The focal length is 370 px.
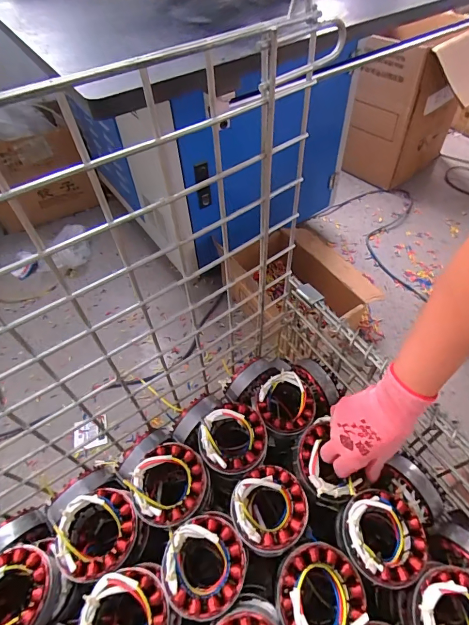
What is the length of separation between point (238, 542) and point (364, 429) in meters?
0.187

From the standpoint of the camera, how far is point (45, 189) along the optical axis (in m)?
1.285

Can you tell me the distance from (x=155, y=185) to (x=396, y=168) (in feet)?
2.887

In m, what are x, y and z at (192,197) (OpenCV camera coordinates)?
(-0.098, -0.273, 0.862)

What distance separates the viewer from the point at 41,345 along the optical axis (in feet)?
3.530

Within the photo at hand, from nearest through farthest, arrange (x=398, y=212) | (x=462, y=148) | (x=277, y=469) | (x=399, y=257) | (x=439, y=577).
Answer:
(x=439, y=577) < (x=277, y=469) < (x=399, y=257) < (x=398, y=212) < (x=462, y=148)

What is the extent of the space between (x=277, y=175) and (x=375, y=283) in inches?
34.40

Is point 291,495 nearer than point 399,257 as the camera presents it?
Yes

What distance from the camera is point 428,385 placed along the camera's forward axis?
1.241 ft

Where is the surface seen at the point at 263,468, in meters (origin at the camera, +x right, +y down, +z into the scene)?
(0.037, 0.189, 0.479)

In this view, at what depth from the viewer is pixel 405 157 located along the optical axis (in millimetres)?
1283

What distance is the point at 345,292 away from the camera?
0.956 meters

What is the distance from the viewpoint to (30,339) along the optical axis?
1.058 metres

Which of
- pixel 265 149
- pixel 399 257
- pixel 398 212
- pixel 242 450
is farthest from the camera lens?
pixel 398 212

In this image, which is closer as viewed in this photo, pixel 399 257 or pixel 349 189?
pixel 399 257

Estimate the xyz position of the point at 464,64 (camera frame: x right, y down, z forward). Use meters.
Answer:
(0.664, -0.714, 0.983)

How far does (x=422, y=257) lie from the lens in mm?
1183

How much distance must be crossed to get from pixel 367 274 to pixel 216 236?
1.670 feet

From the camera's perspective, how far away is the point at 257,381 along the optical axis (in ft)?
1.891

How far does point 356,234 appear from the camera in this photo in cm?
124.2

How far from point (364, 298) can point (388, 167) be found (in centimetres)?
62.8

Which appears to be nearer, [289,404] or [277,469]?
[277,469]

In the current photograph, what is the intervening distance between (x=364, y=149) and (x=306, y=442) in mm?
1116
